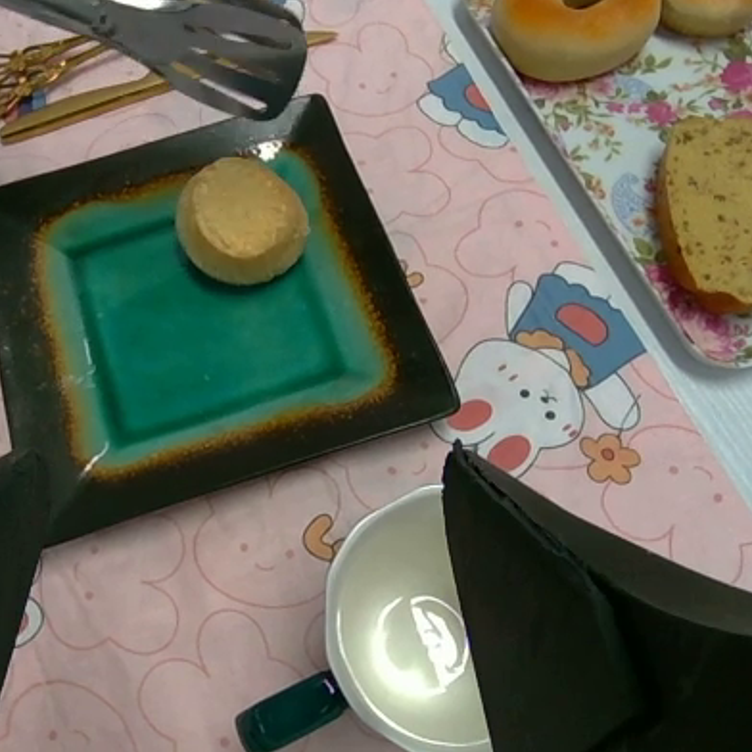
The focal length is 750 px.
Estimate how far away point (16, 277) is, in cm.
39.7
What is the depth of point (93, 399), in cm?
37.2
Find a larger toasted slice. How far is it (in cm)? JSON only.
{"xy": [743, 188], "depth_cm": 37.5}
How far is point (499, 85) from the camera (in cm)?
44.5
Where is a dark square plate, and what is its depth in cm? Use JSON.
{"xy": [171, 380], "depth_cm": 37.6}
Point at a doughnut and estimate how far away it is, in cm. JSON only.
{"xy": [576, 8], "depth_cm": 43.6}
